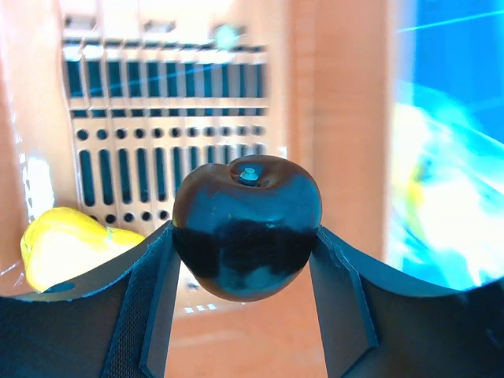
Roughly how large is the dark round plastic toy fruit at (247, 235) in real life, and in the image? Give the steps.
Real size ≈ 6.0 cm
Edges: (247, 157), (247, 301)
Size in pixels = 301 − 157 = 144 px
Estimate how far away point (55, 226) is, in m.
0.236
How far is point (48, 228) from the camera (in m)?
0.234
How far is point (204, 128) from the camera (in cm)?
30.8
